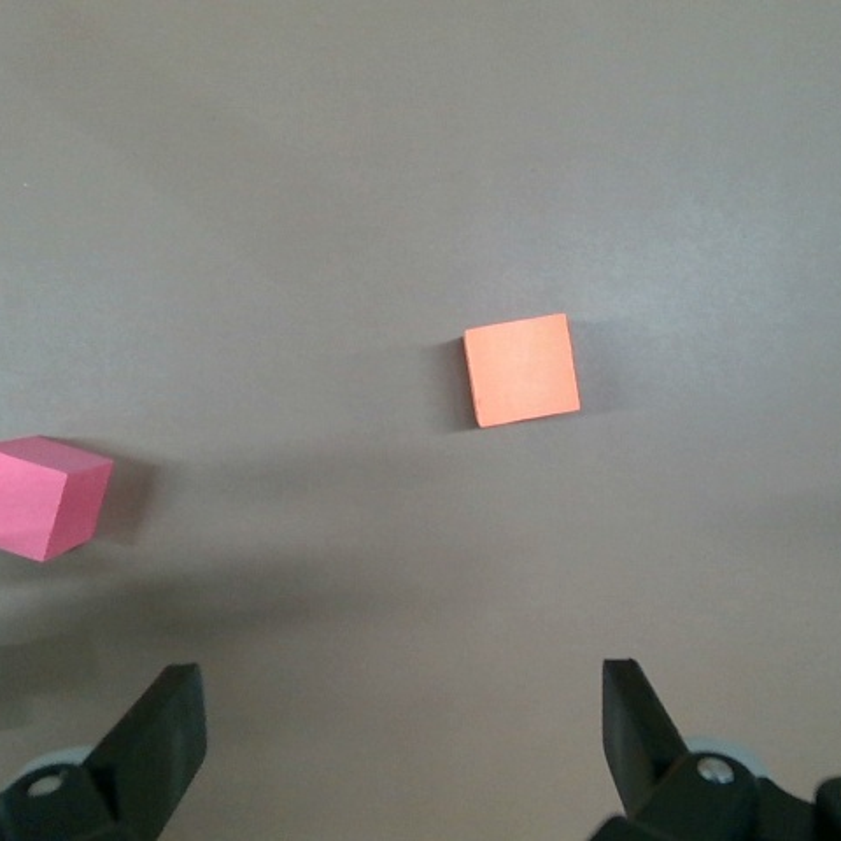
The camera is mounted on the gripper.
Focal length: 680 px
Please report the left/right offset of the orange block @ <519, 360> from the gripper. Tell me briefly.
Just about 5.4 cm right.

Where is the pink block @ <35, 489> left-right relative to the gripper fingers, and how far? Tell me briefly.
Looks like 24.3 cm left.

In the hand cam, gripper up or down to aim squarely at the orange block @ <519, 360>? Answer in a sentence.
Camera frame says up.

